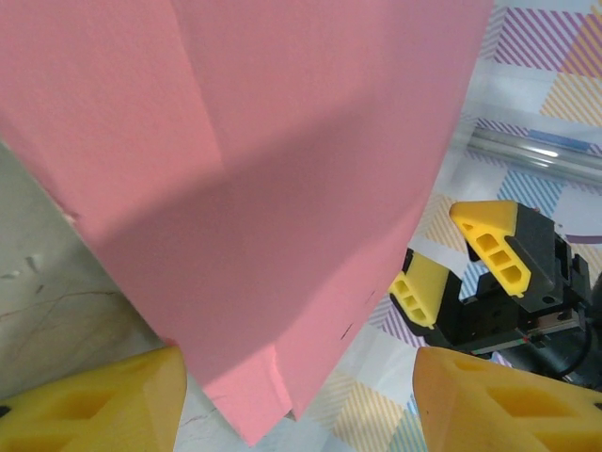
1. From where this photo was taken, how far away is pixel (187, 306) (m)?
approximately 0.090 m
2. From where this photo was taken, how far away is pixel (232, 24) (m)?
approximately 0.067 m
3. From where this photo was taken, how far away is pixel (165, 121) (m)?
approximately 0.063 m
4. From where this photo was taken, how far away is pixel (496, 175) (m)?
approximately 0.651 m
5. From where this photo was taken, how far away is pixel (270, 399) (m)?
approximately 0.174 m
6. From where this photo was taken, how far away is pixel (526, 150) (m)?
approximately 0.624 m
